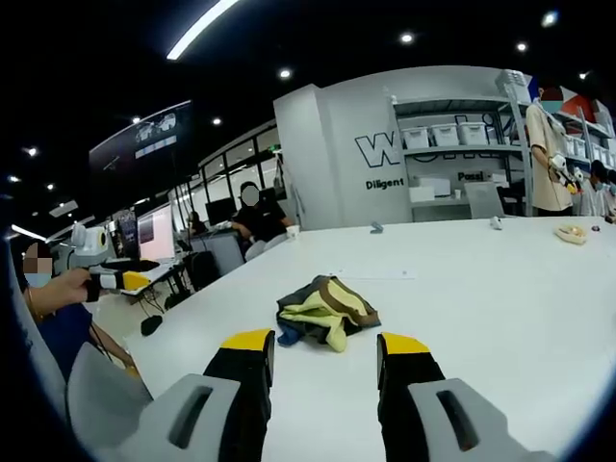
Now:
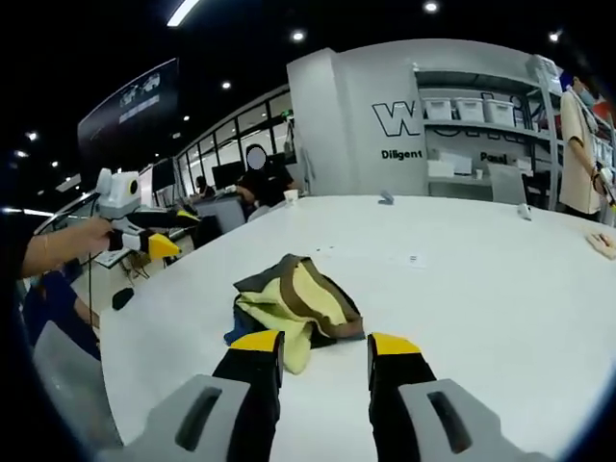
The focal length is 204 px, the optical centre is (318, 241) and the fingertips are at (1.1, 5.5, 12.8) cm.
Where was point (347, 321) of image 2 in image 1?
[368, 314]
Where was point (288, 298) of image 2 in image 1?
[330, 302]
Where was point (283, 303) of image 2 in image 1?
[327, 305]
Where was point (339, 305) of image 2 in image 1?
[361, 302]
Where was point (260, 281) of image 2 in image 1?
[298, 297]
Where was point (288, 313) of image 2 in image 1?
[331, 311]
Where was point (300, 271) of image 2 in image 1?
[332, 285]
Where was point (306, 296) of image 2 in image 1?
[341, 299]
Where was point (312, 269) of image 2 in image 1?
[339, 283]
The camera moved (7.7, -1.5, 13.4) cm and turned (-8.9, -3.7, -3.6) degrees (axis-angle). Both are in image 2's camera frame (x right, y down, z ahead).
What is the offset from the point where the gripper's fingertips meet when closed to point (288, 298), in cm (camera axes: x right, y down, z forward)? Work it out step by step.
Same point in image 1: (330, 302)
Lens distortion: small
With the camera's turn undone = (330, 302) rotated by (8.9, 3.7, 3.6) degrees = (340, 270)
Disparity in x = 340 - 288 = 52 px
Pixels from centre = 340 - 318 = 22 px
Depth = (focal length * move right - pixels from centre * move ahead) / disparity = (204 * 7.7 - 22 * 13.4) / 52 = (1570.8 - 294.8) / 52 = 1276 / 52 = 24.5 cm
Right of the camera ~ -3.7 cm
Down from the camera ~ 7.2 cm
Offset = (right, down, depth) - fingertips = (-3.7, 7.2, 24.5) - (1.1, 5.5, 12.8) = (-4.8, 1.7, 11.7) cm
Between the fingers? no
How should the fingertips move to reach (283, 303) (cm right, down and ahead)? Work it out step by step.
Same point in image 1: (327, 305)
Lens distortion: small
With the camera's turn undone = (327, 305) rotated by (8.9, 3.7, 3.6) degrees = (337, 273)
Disparity in x = 337 - 283 = 54 px
Pixels from centre = 337 - 318 = 19 px
Depth = (focal length * move right - pixels from centre * move ahead) / disparity = (204 * 7.7 - 19 * 13.4) / 54 = (1570.8 - 254.6) / 54 = 1316.2 / 54 = 24.4 cm
Right of the camera ~ -4.4 cm
Down from the camera ~ 7.8 cm
Offset = (right, down, depth) - fingertips = (-4.4, 7.8, 24.4) - (1.1, 5.5, 12.8) = (-5.5, 2.3, 11.6) cm
Between the fingers? no
